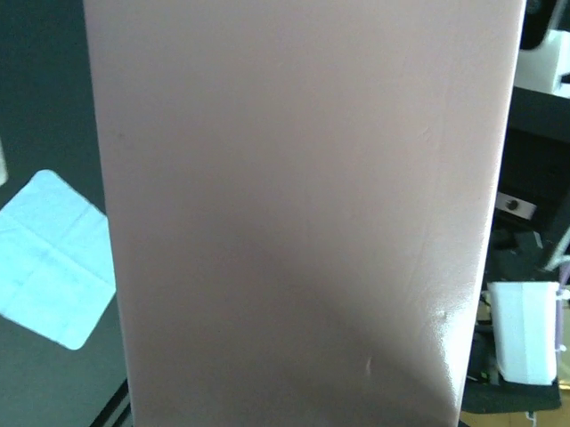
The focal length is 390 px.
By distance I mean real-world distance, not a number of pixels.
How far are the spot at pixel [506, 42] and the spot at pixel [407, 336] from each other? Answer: The distance is about 5.7cm.
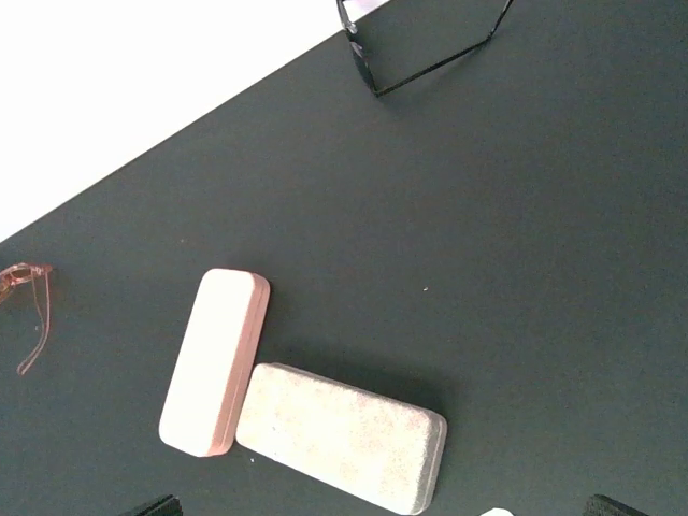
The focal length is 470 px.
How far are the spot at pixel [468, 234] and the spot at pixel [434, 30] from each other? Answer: The distance is about 21.6cm.
